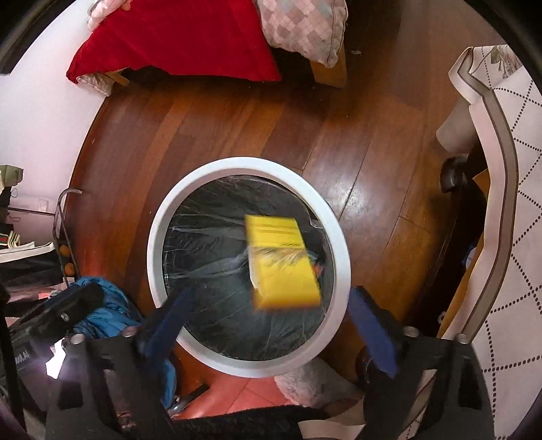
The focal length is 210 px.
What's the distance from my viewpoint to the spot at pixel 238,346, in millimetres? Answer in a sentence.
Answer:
From the lens, the spot at pixel 238,346 is about 242mm away.
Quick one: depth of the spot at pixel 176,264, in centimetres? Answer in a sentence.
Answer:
Seen from the camera, the spot at pixel 176,264 lies at a depth of 27.5cm.
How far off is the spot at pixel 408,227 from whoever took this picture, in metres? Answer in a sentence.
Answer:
Looking through the camera, the spot at pixel 408,227 is about 0.378m away.
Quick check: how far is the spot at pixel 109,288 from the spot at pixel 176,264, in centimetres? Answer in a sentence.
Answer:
The segment joining the spot at pixel 109,288 and the spot at pixel 176,264 has a length of 58.7cm.
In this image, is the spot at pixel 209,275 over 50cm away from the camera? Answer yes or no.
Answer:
No
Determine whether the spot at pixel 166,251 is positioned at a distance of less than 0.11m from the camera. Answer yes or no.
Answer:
No
